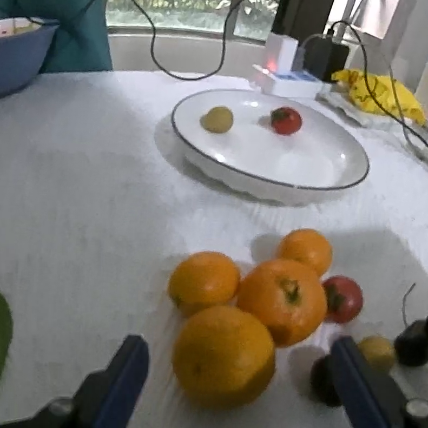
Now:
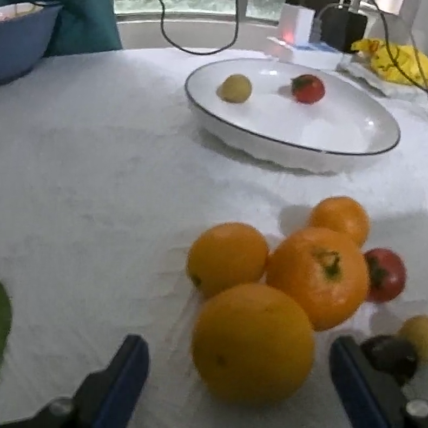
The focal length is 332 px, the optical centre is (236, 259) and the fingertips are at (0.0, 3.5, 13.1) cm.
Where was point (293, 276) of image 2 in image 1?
[259, 300]
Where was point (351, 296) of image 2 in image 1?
[310, 318]
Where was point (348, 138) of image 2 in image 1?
[320, 171]
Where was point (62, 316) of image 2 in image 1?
[60, 328]
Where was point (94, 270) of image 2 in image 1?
[89, 288]
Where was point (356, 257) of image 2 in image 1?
[315, 285]
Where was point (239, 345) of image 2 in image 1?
[212, 357]
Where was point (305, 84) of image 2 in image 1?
[283, 116]
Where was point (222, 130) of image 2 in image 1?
[203, 163]
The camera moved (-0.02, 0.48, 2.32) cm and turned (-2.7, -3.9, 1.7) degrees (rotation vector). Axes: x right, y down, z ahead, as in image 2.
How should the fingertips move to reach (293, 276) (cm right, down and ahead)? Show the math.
Match in image 1: (259, 300)
Lens distortion: small
With the camera's turn undone = (259, 300) rotated by (2.7, 3.9, -1.7) degrees = (283, 283)
Shift in x = 283 − 293 = -10 px
Pixels from centre = 283 − 236 = 47 px
Depth = (focal length × move right − pixels from centre × move ahead) / shift = (332 × (-0.02) − 47 × 2.32) / (-10) = (-6.64 − 109.04) / (-10) = -115.68 / (-10) = 11.6 cm
Right of the camera = (x − centre x) × depth / focal length = (293 − 236) × 11.6 / 332 = 2.0 cm
Down from the camera = (y − centre y) × depth / focal length = (276 − 259) × 11.6 / 332 = 0.6 cm
Offset = (right, down, depth) − fingertips = (2.0, 0.6, 11.6) − (0.0, 3.5, 13.1) = (2.0, -2.9, -1.5) cm
Would closing now pinch that exact spot? no
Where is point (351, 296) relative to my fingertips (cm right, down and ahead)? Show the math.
Match in image 1: (310, 318)
Lens distortion: too large to triangulate
Depth ≈ 12.5 cm
Right of the camera ≈ 4.6 cm
Down from the camera ≈ 1.5 cm
Offset = (right, down, depth) − fingertips = (4.6, 1.5, 12.5) − (0.0, 3.5, 13.1) = (4.6, -2.0, -0.6) cm
Would closing now pinch that exact spot? no
